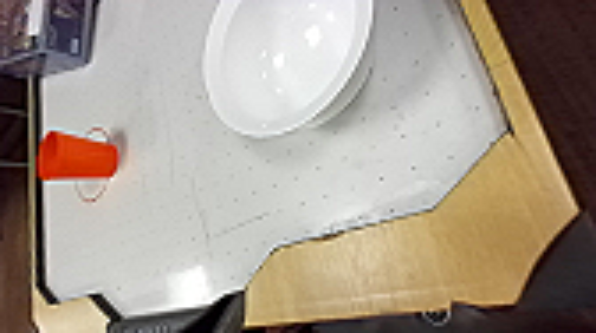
> Find the depth of the point at (x=285, y=150). (in inches) No need to be exact.
Judging by eye, the point at (x=285, y=150) is 11 in from the camera.
> Need depth of the orange cup at (x=79, y=157) from the camera. (in inches) No need to be exact.
The estimated depth of the orange cup at (x=79, y=157) from the camera is 16 in.
> So how far away from us is the point at (x=179, y=203) in this picture in inches? No need to be exact.
The z-distance from the camera to the point at (x=179, y=203) is 14 in.
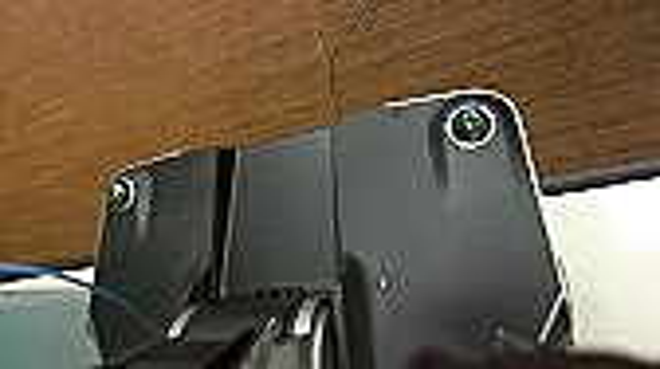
> Find the depth of the point at (x=469, y=41). (in inches) No need to be exact.
Judging by eye, the point at (x=469, y=41) is 28 in from the camera.
> Need depth of the matching plate at (x=394, y=225) from the camera. (in inches) No need to be exact.
The estimated depth of the matching plate at (x=394, y=225) from the camera is 17 in.
> So how far away from us is the point at (x=56, y=147) in this picture in inches? No need to be exact.
The z-distance from the camera to the point at (x=56, y=147) is 43 in.
